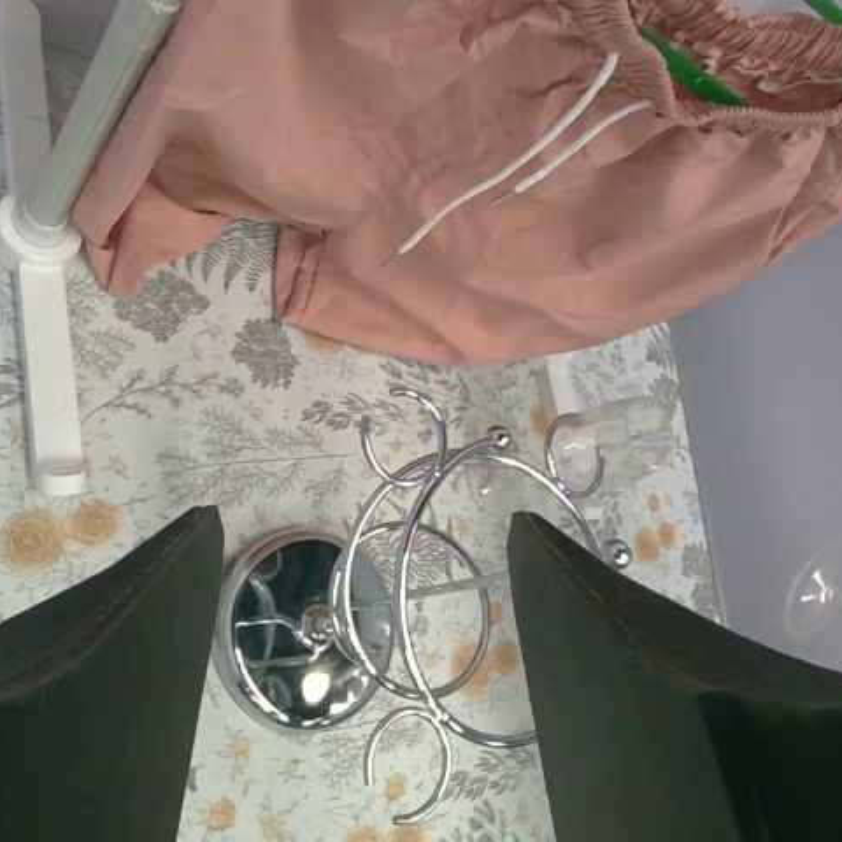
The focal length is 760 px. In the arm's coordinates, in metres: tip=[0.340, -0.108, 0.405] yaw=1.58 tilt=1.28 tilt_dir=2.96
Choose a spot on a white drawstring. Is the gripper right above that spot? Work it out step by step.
White drawstring: at (609, 62)
Where the gripper would land: (19, 645)
Gap right in the picture ≈ 0.172 m
Gap up in the picture ≈ 0.267 m
Picture right, in the arm's axes = (cos(yaw), sin(yaw)) = (cos(1.58), sin(1.58)) = (-0.009, 1.000)
Picture up, in the arm's axes = (-sin(yaw), cos(yaw)) = (-1.000, -0.009)
Move = gap right × picture right + gap up × picture up = 0.172 × (-0.009, 1.000) + 0.267 × (-1.000, -0.009) = (-0.269, 0.170) m
Goal = tip + move = (0.340, -0.108) + (-0.269, 0.170) = (0.071, 0.062) m
Distance to move = √((-0.269)² + 0.170²) = 0.318 m
Lined up (within 0.02 m)? 0.318 ≥ 0.02, so no
